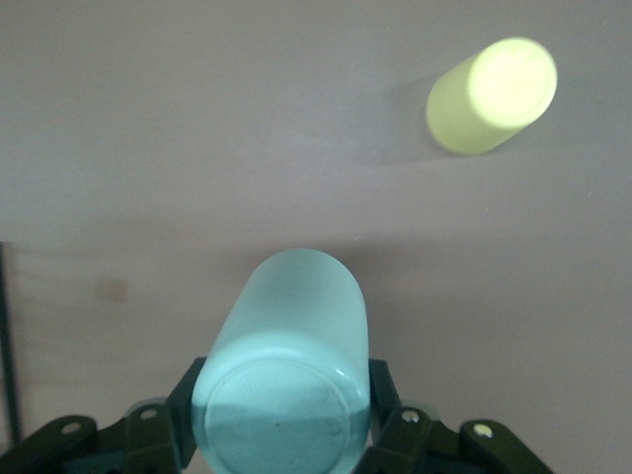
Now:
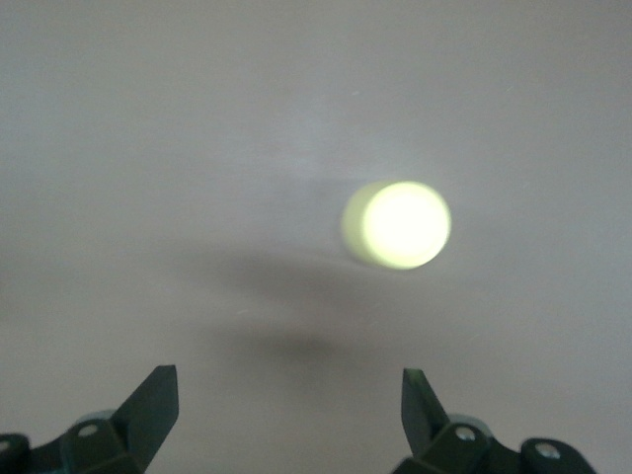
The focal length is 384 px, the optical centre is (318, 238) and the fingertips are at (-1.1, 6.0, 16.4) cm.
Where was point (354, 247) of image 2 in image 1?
[447, 139]
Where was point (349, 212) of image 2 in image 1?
[437, 104]
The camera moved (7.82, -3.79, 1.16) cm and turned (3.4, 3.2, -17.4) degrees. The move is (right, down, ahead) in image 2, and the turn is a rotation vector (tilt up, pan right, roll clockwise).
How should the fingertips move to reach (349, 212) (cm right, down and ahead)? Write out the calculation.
Match in image 1: (437, 104)
Lens distortion: small
Corrected for the turn = (437, 104) rotated by (-3.4, -3.2, 17.4) degrees = (442, 168)
Shift in x = 442 - 349 = 93 px
Pixels from centre = 442 - 318 = 124 px
Depth = (focal length · move right - pixels from centre · move ahead) / shift = (384 · 7.82 - 124 · 1.16) / 93 = (3002.88 - 143.84) / 93 = 2859.04 / 93 = 30.7 cm
Right of the camera = (x - centre x) · depth / focal length = (349 - 318) · 30.7 / 384 = 2.5 cm
Down from the camera = (y - centre y) · depth / focal length = (212 - 238) · 30.7 / 384 = -2.1 cm
From the fingertips = (right, down, depth) - fingertips = (2.5, -2.1, 30.7) - (-1.1, 6.0, 16.4) = (3.6, -8.1, 14.3) cm
Between the fingers? no
